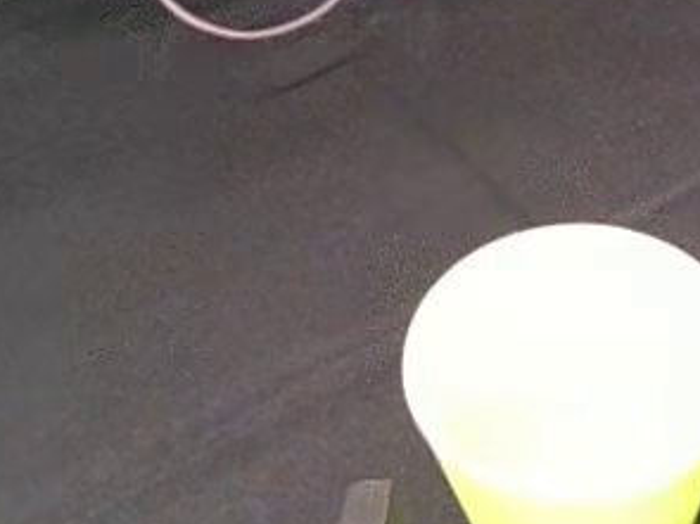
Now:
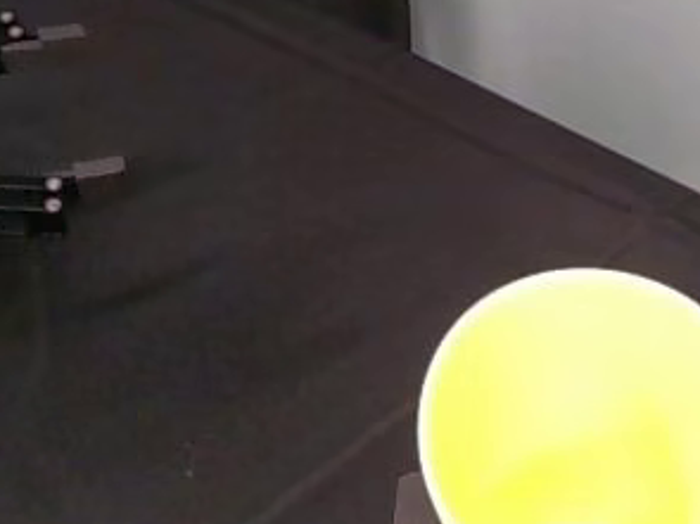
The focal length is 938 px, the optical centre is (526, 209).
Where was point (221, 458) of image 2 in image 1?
[630, 128]
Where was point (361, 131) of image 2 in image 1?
out of view
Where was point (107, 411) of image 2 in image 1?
[506, 75]
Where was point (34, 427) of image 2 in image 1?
[433, 82]
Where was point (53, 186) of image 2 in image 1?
out of view
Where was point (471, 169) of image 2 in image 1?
out of view
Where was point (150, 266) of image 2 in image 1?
out of view
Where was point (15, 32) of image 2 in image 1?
out of view
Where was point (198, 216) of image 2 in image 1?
out of view
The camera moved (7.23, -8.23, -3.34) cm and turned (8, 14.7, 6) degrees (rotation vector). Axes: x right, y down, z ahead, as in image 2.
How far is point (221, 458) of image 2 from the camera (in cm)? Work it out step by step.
Same point in image 1: (630, 128)
Lens distortion: small
Corrected for the turn = (630, 128) rotated by (-8, -14.7, -6) degrees = (386, 262)
Disparity in y = 262 - 458 = -196 px
Pixels from centre = 262 - 209 = 53 px
Depth = (focal length × move down - pixels from centre × move ahead) / disparity = (938 × (-8.23) - 53 × (-3.34)) / (-196) = (-7719.74 - (-177.02)) / (-196) = -7542.72 / (-196) = 38.5 cm
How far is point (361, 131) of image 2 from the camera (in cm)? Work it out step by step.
Same point in image 1: out of view, so can't triangulate
Depth by eye ≈ 58.6 cm
